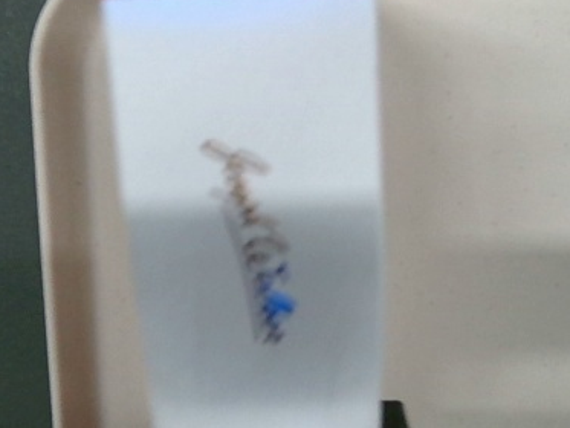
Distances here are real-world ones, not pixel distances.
Can you estimate how far point (295, 54) is from point (414, 405)?
Answer: Approx. 5.2 inches
What's the depth of point (295, 54) in this frame?
Answer: Approx. 3.3 inches
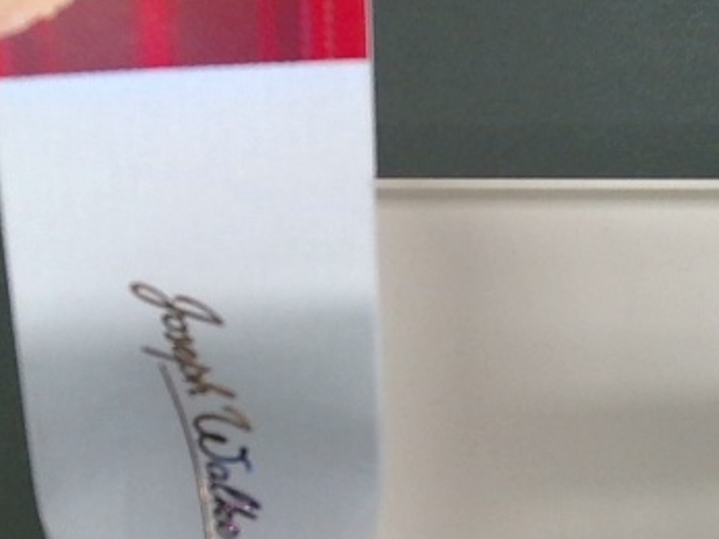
Can you estimate how far point (639, 383) is from point (122, 385)?
Answer: Approx. 9.2 inches
What's the depth of point (191, 535) in this frame?
Answer: Approx. 3.3 inches
